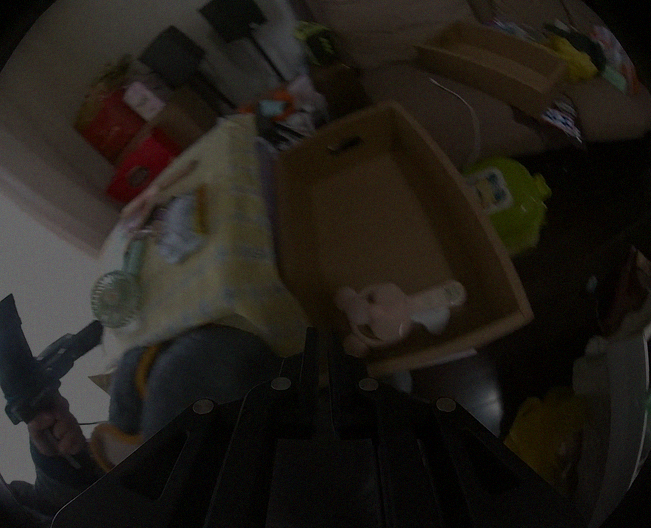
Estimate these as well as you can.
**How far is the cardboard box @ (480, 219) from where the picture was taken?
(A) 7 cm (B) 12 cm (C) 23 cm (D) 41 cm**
(C) 23 cm

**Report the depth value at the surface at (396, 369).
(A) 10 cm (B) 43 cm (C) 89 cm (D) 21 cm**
(D) 21 cm

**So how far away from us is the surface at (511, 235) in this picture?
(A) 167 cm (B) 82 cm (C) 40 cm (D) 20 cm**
(C) 40 cm

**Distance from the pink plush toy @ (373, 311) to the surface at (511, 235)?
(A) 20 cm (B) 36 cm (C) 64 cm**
(B) 36 cm

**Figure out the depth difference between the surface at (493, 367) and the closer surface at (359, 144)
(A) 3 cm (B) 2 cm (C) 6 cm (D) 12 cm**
(D) 12 cm

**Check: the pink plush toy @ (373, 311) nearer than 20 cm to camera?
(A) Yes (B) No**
(B) No

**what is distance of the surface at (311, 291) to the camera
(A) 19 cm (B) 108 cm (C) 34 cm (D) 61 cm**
(C) 34 cm

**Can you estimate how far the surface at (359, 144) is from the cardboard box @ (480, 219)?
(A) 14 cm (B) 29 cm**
(B) 29 cm

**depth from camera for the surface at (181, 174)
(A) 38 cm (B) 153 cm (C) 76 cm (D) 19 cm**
(A) 38 cm

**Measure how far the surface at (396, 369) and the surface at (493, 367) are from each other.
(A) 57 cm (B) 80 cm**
(A) 57 cm

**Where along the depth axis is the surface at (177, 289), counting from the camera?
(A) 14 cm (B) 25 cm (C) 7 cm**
(B) 25 cm

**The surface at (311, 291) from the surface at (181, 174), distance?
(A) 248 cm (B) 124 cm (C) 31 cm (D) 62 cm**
(C) 31 cm

